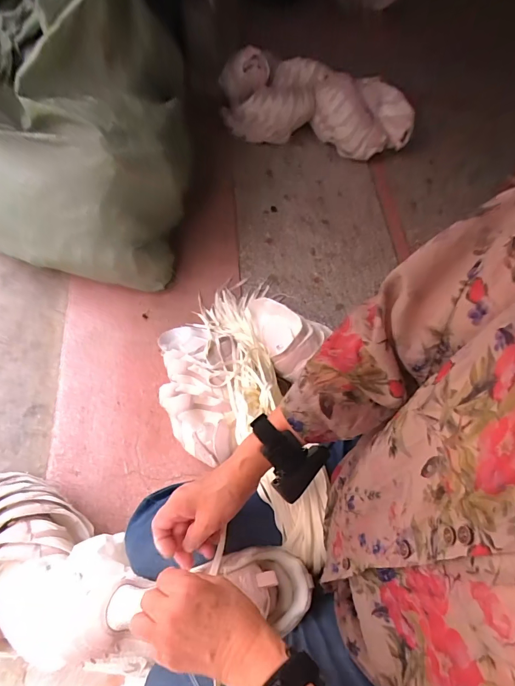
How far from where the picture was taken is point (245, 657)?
0.24m

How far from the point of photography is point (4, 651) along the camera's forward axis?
0.57 meters

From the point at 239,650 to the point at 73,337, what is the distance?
0.99 meters

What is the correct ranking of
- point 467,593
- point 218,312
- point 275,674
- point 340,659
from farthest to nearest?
point 218,312 > point 340,659 > point 275,674 > point 467,593

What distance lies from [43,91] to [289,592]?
3.667ft

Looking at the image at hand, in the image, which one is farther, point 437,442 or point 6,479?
point 6,479

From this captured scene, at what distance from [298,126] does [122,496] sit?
153.7 centimetres

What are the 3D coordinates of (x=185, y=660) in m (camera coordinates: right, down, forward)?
(-0.057, 0.254, 0.248)

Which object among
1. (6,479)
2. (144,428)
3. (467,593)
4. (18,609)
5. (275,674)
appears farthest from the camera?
(144,428)

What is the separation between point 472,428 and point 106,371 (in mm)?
968

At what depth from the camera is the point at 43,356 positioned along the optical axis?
1052 millimetres

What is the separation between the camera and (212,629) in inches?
9.89

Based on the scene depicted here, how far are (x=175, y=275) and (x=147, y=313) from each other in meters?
0.15

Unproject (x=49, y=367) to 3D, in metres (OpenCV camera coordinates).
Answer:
(-0.574, 0.088, 1.030)

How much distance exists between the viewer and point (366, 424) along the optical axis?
35.0 centimetres

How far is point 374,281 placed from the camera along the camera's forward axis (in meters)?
1.26

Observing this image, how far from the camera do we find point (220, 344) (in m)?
0.92

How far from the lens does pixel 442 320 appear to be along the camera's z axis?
282 millimetres

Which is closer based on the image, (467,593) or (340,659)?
(467,593)

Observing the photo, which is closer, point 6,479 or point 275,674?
point 275,674

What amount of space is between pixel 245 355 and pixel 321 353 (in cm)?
55.6

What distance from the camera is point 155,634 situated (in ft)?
0.85

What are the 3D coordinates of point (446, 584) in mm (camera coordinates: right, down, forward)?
(131, 169, 220)
